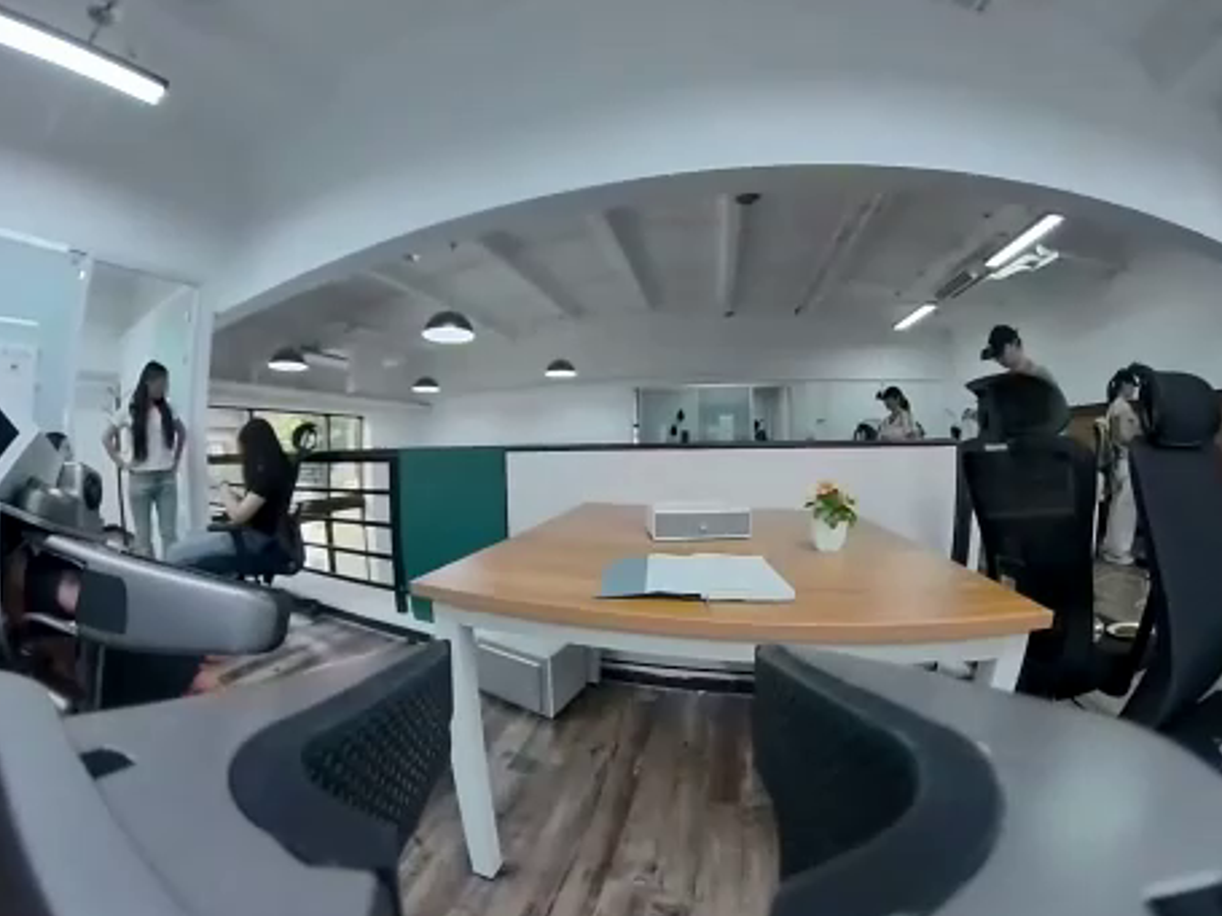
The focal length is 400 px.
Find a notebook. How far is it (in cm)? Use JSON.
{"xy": [696, 581], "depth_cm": 63.6}
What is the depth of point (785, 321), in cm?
570.6
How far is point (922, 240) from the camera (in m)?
3.59
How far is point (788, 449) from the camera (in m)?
1.42
